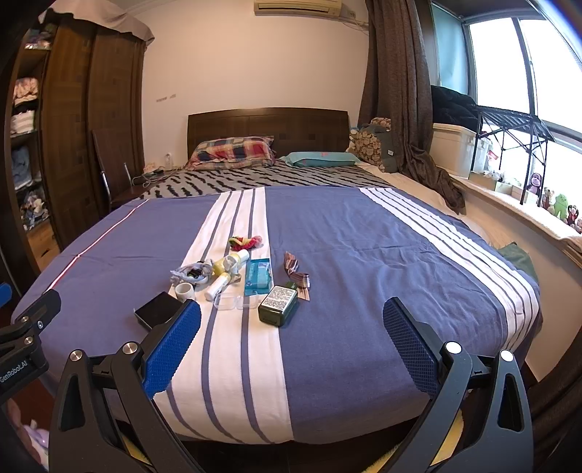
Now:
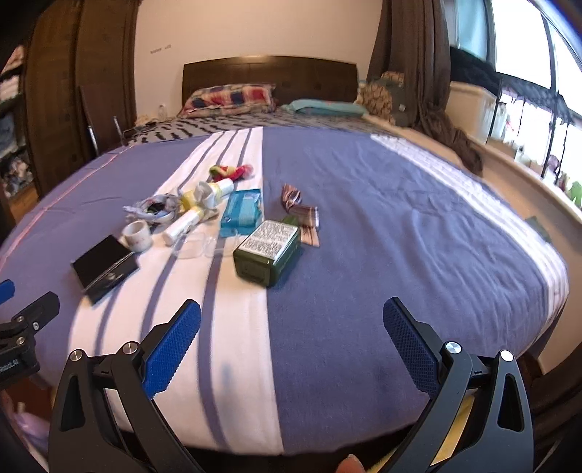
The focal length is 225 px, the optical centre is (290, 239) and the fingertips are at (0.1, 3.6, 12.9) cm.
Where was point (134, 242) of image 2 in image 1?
[183, 298]
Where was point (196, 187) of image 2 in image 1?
[225, 260]
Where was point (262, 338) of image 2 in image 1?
[277, 355]
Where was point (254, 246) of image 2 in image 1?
[270, 303]
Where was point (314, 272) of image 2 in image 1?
[306, 317]
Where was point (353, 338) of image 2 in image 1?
[328, 355]
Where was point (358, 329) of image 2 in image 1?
[331, 349]
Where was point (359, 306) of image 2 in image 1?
[333, 336]
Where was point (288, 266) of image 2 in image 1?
[290, 314]
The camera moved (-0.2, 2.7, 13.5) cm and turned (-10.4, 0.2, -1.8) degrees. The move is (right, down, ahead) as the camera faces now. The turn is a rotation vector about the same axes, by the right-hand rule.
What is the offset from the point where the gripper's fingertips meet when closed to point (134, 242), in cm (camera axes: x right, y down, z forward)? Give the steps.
Match in image 1: (183, 298)
Lens distortion: too large to triangulate
Depth ≈ 21.1 cm
Right of the camera ≈ -17.9 cm
Down from the camera ≈ 0.3 cm
Offset = (right, down, depth) - fingertips = (-17.9, 0.3, 21.1) - (0.1, 3.6, 12.9) = (-18.0, -3.3, 8.2) cm
Between the fingers? no
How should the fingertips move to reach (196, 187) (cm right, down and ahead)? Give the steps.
Match in image 1: (225, 260)
Lens distortion: too large to triangulate
Depth ≈ 26.4 cm
Right of the camera ≈ -12.0 cm
Down from the camera ≈ -6.7 cm
Offset = (right, down, depth) - fingertips = (-12.0, -6.7, 26.4) - (0.1, 3.6, 12.9) = (-12.1, -10.3, 13.5) cm
Between the fingers? no
